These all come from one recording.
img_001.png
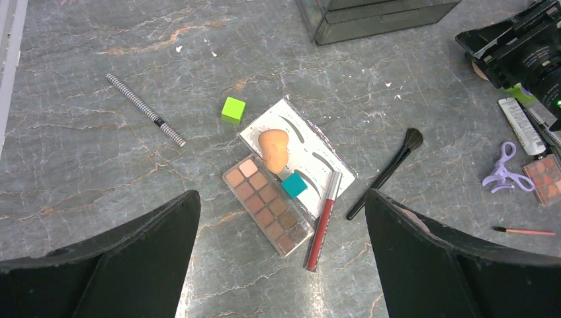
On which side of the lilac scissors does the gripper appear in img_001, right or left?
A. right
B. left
B
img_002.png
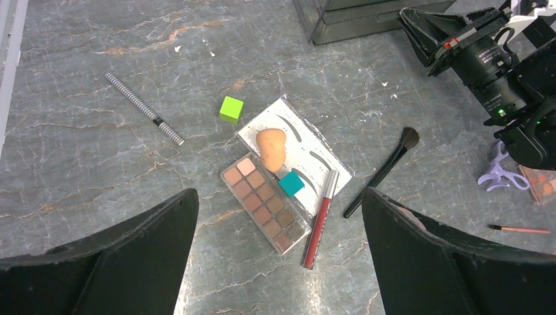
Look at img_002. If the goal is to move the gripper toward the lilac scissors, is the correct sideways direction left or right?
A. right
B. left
A
